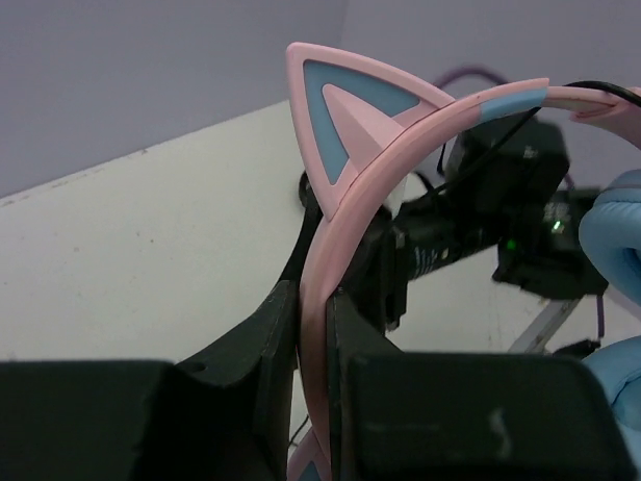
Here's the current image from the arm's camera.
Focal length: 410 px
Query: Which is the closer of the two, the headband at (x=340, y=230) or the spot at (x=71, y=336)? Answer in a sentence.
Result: The headband at (x=340, y=230) sits closer.
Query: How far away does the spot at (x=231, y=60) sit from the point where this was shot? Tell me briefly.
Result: Looks like 0.787 m.
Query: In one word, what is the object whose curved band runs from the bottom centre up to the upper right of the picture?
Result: Headphones
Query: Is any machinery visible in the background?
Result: Yes, a dark robotic arm.
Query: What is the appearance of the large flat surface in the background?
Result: It is a plain, pale off-white surface.
